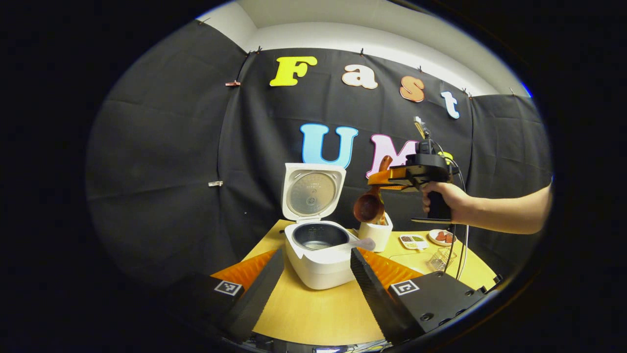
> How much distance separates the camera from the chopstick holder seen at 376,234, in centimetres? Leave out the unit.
60.0
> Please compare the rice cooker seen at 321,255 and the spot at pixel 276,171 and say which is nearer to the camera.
rice cooker seen at 321,255
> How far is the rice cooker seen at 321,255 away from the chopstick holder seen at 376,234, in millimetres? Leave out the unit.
336
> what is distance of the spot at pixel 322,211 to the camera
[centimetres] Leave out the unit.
65.5
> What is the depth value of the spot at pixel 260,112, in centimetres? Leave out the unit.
84.2
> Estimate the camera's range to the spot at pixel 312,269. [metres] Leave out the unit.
0.351
